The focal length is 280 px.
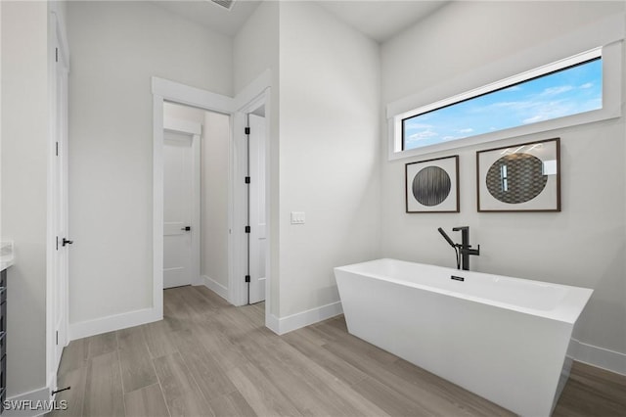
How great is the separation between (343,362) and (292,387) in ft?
1.46

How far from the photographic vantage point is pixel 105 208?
2545 mm

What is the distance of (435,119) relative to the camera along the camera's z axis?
3.03 meters

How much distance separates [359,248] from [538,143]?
1877 mm

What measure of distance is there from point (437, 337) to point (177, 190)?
3776mm

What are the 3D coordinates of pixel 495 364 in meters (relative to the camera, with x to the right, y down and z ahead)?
(1.03, 0.88, 1.56)

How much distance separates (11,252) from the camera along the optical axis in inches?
55.1

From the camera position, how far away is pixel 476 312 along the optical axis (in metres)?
1.60

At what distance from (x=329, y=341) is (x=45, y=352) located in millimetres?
1838

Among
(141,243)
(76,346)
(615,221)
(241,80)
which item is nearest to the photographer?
(615,221)

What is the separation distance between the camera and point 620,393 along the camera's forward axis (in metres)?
1.67

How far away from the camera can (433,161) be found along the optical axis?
2.91 meters

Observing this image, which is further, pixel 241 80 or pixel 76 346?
pixel 241 80

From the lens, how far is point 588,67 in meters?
2.08

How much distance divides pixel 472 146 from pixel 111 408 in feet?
10.9

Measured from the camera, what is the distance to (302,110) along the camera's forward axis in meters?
2.72

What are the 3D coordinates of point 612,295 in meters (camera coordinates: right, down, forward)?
(2.07, 0.60, 1.91)

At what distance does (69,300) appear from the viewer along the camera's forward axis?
7.82 ft

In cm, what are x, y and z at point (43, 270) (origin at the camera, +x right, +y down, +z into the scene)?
(-143, 33, 147)

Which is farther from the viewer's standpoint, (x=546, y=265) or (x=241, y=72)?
(x=241, y=72)

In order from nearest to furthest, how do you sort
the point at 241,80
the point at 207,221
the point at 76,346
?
the point at 76,346, the point at 241,80, the point at 207,221

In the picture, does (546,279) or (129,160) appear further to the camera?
(129,160)

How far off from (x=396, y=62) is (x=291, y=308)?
3.03m
